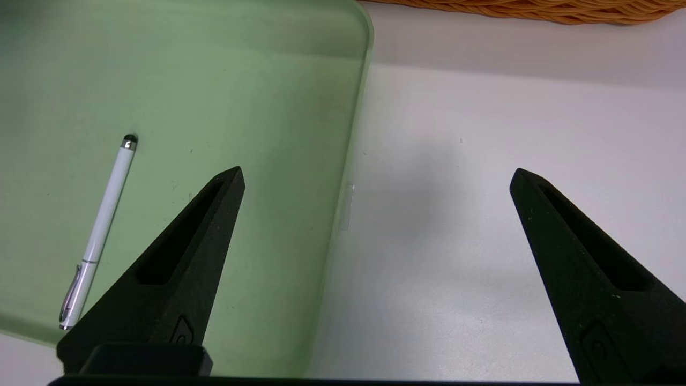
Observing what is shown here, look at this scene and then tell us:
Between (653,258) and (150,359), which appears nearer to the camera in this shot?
(150,359)

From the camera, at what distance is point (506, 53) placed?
228 mm

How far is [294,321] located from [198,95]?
0.569 feet

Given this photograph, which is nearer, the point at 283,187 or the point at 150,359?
the point at 150,359

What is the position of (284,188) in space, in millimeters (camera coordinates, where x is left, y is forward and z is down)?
(41, 234, -4)

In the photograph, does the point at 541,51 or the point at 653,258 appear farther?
the point at 541,51

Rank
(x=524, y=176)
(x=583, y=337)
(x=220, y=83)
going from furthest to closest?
(x=220, y=83), (x=524, y=176), (x=583, y=337)

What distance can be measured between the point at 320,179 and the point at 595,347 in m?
0.177

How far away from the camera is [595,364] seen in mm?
74

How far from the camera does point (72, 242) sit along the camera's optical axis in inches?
9.82

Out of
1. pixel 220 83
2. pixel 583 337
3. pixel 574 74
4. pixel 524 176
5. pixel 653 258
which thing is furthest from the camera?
pixel 220 83

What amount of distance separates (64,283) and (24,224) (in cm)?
5.8

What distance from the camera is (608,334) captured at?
70mm

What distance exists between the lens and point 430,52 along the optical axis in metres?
0.235

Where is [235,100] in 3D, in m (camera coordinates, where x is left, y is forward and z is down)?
(0.079, 0.248, -0.068)

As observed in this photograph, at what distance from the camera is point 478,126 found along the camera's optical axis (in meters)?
0.224

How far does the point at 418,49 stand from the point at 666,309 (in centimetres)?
20.9

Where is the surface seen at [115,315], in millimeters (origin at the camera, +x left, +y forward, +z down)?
(43, 65, 23)

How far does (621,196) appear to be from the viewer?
0.207 meters

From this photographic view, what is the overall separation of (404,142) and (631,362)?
7.00 inches

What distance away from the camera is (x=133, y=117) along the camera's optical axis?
25.7cm

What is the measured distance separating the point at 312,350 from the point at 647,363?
0.186 meters

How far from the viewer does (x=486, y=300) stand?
20.9 cm
